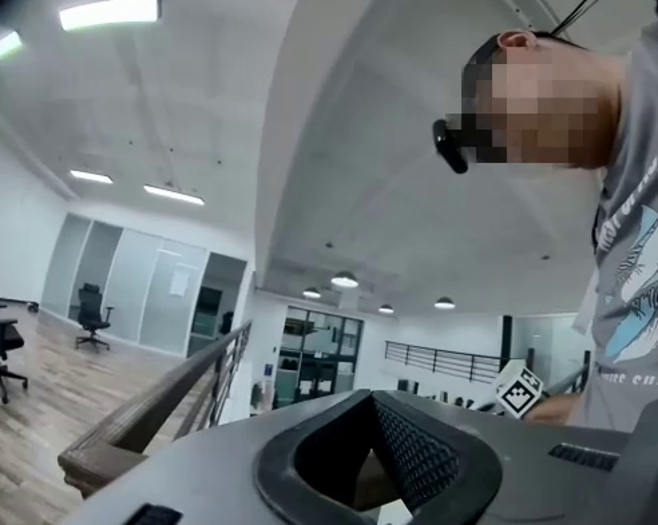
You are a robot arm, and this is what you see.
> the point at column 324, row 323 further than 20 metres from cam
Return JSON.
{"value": false}
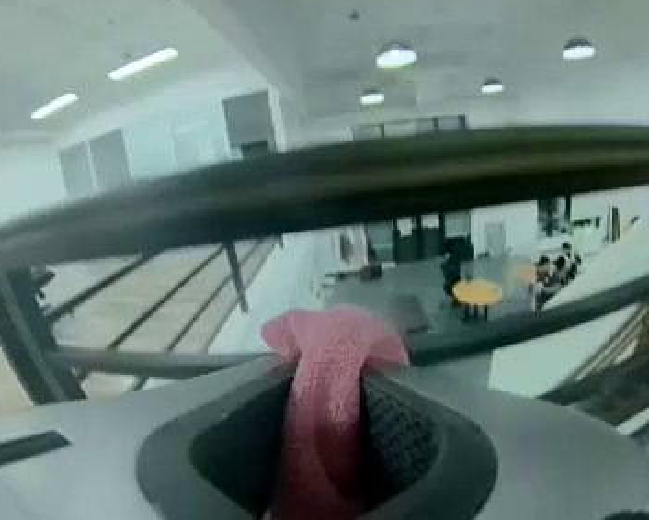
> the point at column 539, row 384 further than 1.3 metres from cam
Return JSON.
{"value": true}
